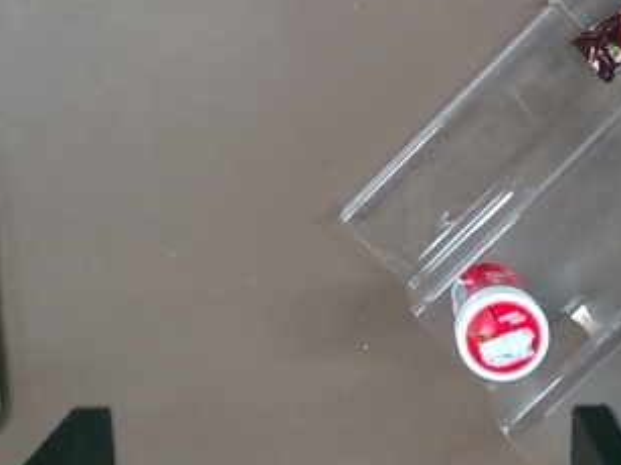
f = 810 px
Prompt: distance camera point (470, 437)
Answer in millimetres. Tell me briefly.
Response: 642 mm.

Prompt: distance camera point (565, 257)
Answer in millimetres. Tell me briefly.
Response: 603 mm.

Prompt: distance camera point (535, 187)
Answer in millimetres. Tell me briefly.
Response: 591 mm.

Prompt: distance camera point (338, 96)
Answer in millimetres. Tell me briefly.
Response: 599 mm.

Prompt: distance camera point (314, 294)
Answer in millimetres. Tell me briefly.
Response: 632 mm.

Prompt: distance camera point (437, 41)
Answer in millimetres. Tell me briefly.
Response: 584 mm.

